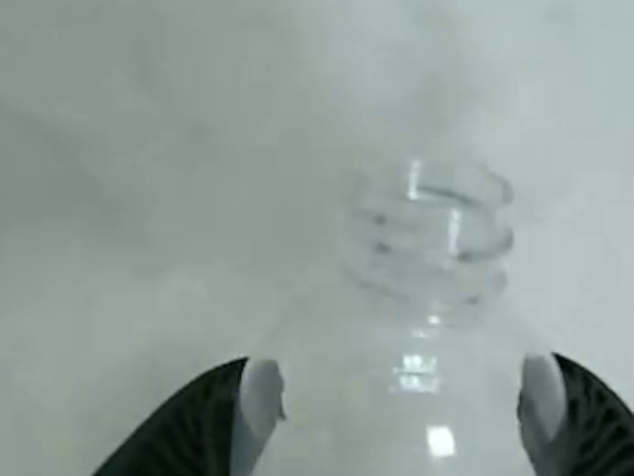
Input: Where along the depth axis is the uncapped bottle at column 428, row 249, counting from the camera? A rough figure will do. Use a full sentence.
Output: From the viewpoint of this photo, the uncapped bottle at column 428, row 249 is 14 cm away.
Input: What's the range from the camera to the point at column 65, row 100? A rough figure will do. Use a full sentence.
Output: The camera is separated from the point at column 65, row 100 by 15 cm.
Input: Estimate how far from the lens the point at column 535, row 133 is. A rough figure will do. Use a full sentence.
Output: Measured from the camera, the point at column 535, row 133 is 14 cm away.
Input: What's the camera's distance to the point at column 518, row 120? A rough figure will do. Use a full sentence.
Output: The distance between the lens and the point at column 518, row 120 is 14 cm.
